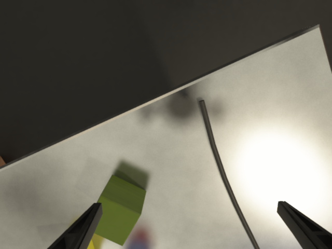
Relative to the gripper's current aim, how far over and up or down is the block located at (119, 210) in meters? Reply in plain English. -> I'd say 0.051 m to the left and 0.041 m down.
fingertips to the block located at (119, 210), forward component along the gripper's pointing direction only in meters? Reply in plain English. -> Close to 0.055 m.
